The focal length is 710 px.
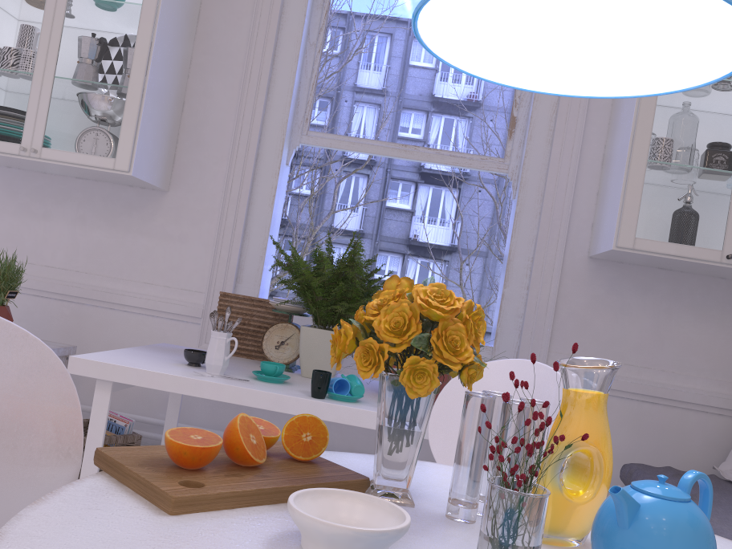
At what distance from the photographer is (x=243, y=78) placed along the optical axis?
3.06 m

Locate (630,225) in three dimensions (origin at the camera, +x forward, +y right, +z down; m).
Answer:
(2.53, 0.93, -0.17)

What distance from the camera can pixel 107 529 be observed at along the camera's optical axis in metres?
0.78

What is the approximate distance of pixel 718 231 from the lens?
2.50 meters

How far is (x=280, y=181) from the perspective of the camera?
313 centimetres

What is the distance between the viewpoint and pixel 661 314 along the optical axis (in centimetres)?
289

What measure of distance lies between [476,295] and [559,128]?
3406 millimetres

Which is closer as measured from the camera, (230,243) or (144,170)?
(144,170)

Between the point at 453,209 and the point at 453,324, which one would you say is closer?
the point at 453,324

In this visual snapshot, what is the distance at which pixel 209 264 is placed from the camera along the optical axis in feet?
10.0

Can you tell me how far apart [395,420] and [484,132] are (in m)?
2.28

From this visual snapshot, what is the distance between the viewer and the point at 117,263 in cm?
309

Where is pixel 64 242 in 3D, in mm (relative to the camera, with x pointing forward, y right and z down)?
(3118, -1325, -139)

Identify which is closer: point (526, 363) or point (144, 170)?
point (526, 363)

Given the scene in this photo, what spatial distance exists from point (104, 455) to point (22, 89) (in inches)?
87.6

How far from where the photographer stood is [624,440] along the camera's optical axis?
2878mm

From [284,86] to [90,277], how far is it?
1.19m

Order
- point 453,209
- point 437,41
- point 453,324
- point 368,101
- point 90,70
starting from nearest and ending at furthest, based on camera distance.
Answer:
point 453,324, point 437,41, point 90,70, point 368,101, point 453,209

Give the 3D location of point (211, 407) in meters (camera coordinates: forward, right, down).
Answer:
(3.03, -0.66, 0.57)

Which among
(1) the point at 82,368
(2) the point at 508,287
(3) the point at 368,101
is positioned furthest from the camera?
(3) the point at 368,101

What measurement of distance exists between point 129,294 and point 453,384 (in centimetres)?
179

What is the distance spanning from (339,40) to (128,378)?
1.87 metres

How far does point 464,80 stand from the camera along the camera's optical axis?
3145 mm
